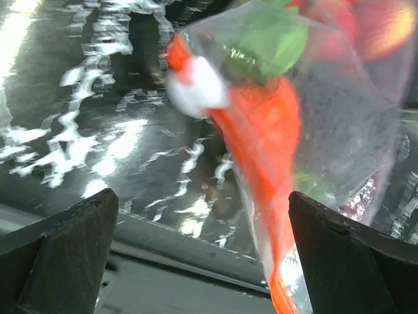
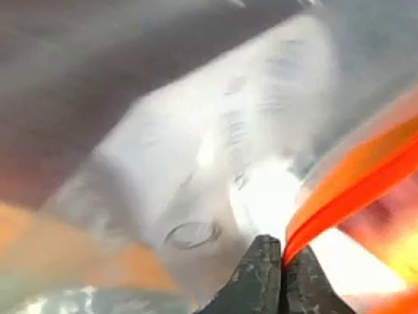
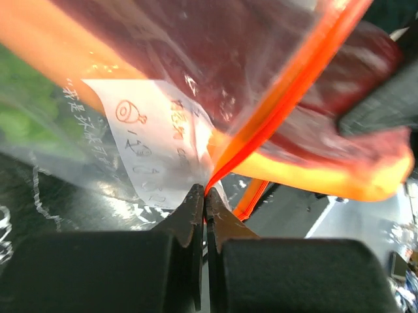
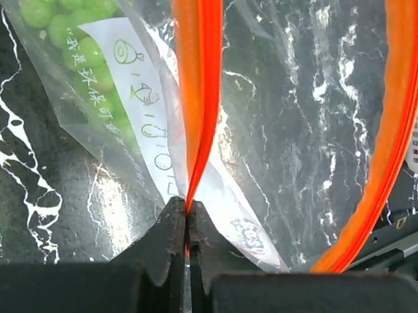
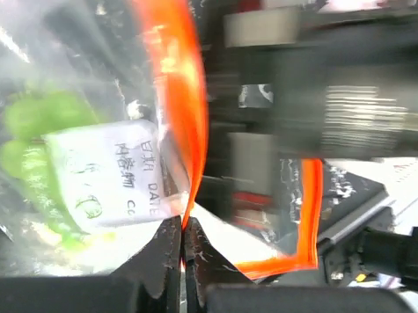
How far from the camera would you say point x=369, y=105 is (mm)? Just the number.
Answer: 116
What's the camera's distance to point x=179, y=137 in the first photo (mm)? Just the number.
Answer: 257
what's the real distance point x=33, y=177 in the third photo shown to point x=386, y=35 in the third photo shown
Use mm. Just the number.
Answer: 253
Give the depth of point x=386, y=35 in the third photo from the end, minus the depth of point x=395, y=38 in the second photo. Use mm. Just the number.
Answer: -30
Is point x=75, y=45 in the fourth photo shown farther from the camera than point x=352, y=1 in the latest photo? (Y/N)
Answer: N
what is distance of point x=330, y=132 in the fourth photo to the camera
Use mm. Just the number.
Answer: 390
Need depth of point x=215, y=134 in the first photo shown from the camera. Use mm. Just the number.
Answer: 269
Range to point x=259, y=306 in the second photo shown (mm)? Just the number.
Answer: 95
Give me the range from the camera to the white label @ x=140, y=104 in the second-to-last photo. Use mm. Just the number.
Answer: 285
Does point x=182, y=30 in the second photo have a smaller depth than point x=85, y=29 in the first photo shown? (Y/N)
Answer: N
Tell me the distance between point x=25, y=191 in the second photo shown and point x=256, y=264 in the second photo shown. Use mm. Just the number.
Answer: 173
